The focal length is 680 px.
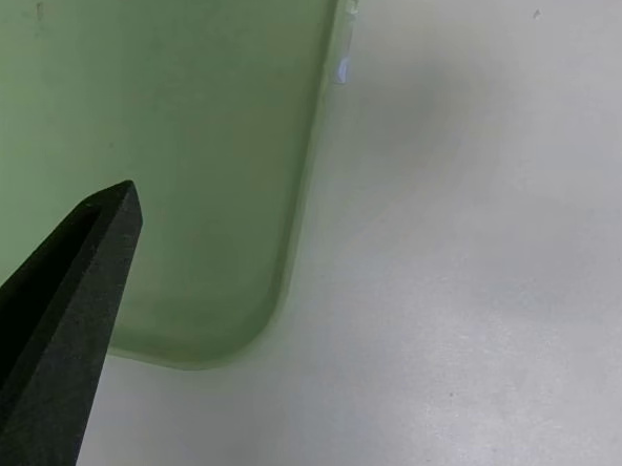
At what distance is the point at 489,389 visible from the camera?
0.247 m

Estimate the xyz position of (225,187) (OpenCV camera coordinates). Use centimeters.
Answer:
(-3.1, -1.7, 24.9)

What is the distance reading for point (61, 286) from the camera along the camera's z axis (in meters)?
0.091

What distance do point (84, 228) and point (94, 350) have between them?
18mm

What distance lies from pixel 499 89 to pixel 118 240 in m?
0.171

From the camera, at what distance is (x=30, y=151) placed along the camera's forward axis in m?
0.254

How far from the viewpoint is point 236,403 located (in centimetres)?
25.5

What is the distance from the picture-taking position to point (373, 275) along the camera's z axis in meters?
0.248

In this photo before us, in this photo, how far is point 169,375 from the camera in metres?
0.256

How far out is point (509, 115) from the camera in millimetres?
240

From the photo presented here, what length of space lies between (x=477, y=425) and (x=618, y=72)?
137 millimetres

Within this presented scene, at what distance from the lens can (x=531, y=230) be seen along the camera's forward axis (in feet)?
0.794

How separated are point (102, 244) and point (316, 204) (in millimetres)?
150

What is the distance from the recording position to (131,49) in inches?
9.77

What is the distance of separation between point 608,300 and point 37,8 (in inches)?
9.13

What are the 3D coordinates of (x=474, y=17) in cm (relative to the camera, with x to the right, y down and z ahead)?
(5.8, -7.6, 23.9)

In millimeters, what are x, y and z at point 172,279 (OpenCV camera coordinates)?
(-51, 17, 253)

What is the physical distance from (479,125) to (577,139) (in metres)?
0.035
